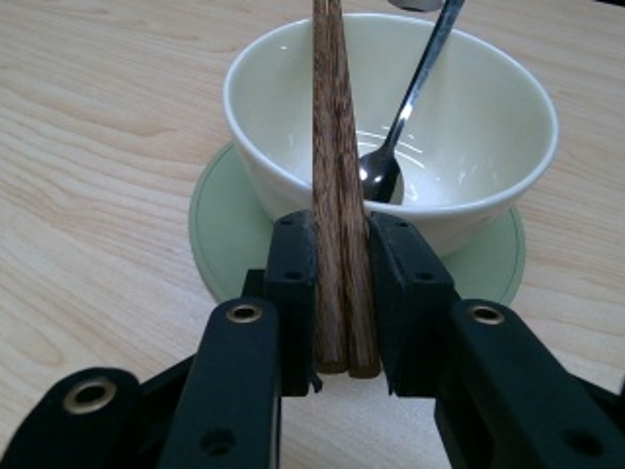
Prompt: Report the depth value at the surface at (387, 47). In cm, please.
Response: 19.9 cm

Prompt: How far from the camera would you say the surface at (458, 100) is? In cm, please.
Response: 19.6 cm

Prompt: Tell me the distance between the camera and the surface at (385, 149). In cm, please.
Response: 18.8 cm

